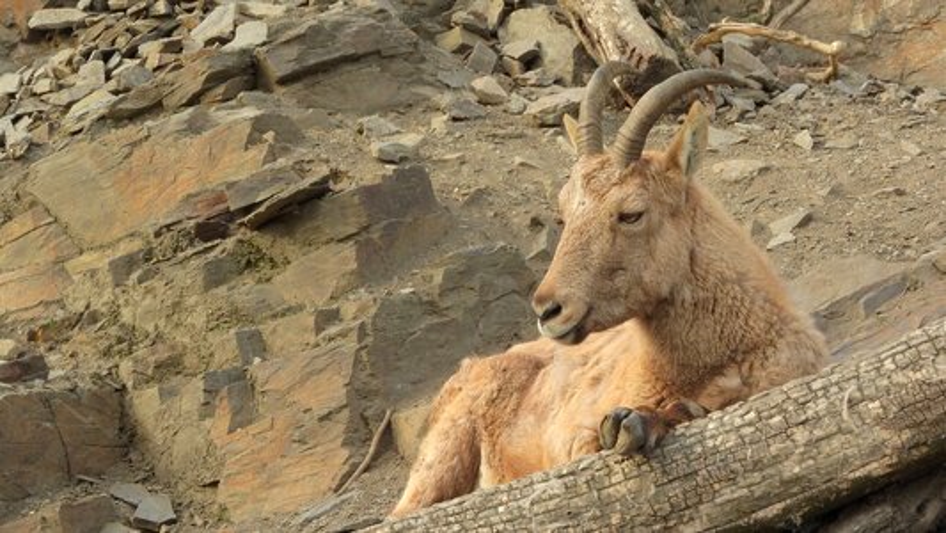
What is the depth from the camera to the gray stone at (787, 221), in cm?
1530.5
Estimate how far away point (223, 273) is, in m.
14.664
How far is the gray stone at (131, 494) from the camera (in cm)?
1351.6
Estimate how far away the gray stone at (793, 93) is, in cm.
1868.8
